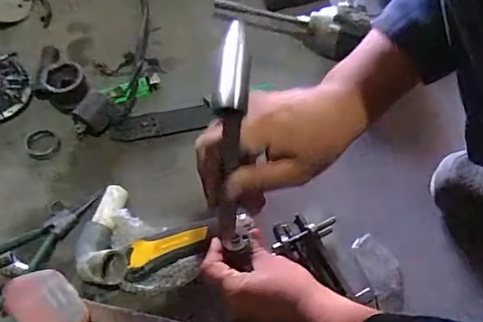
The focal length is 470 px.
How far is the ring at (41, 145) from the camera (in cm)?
60.7
